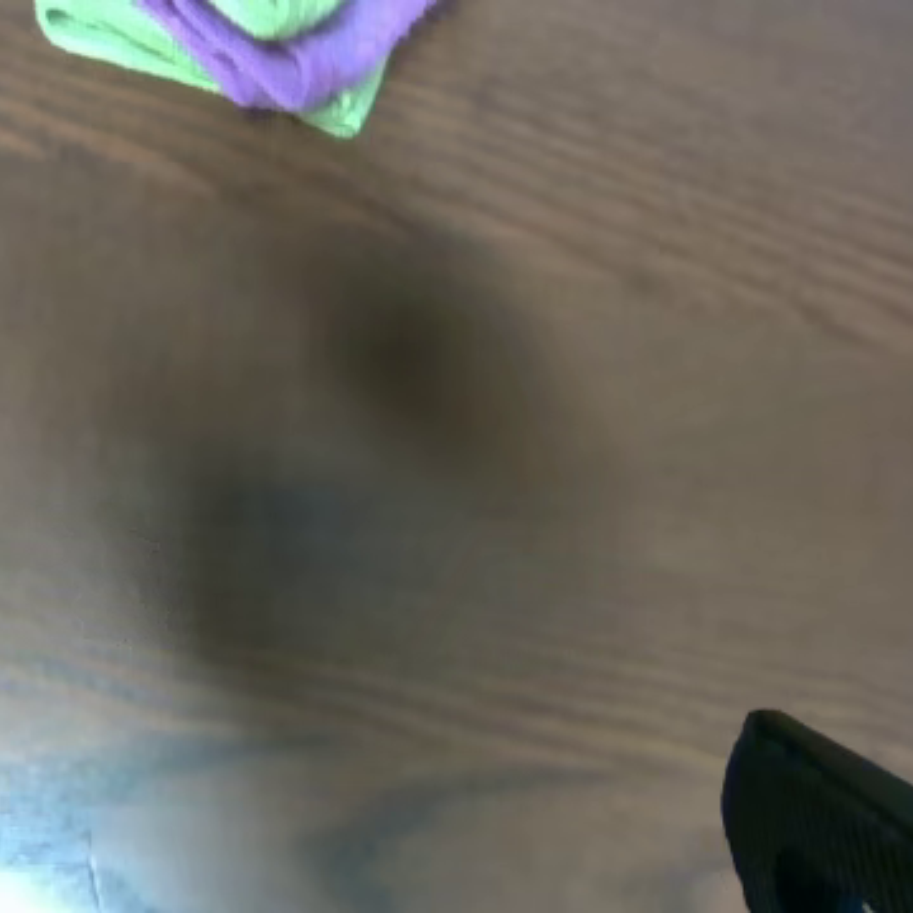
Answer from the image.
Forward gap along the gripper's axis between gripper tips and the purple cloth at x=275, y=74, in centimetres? About 22.5 centimetres.
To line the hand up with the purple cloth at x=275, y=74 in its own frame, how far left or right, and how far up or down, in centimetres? Left 2.1 centimetres; up 6.6 centimetres.
